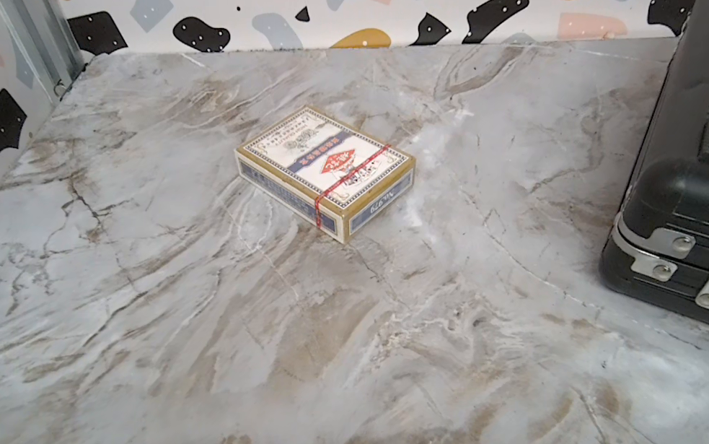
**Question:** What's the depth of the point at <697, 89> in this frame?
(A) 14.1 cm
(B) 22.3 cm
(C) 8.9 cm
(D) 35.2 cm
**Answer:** B

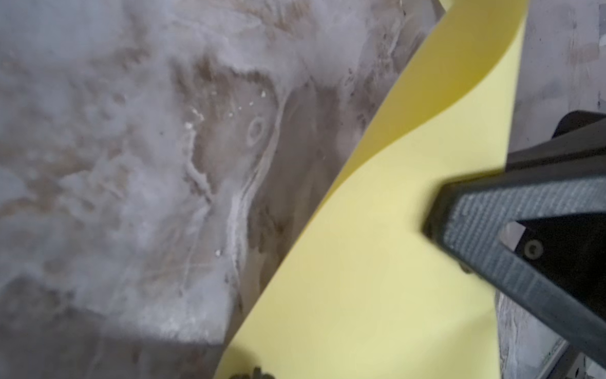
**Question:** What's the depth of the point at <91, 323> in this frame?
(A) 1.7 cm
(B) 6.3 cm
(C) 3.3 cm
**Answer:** B

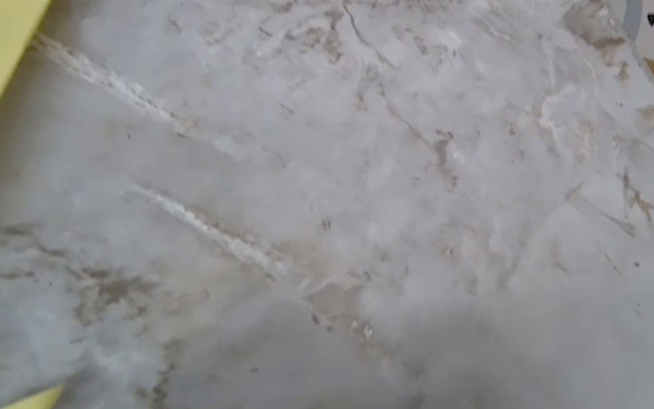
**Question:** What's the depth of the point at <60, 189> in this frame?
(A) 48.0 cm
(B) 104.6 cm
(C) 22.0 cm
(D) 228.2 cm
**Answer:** C

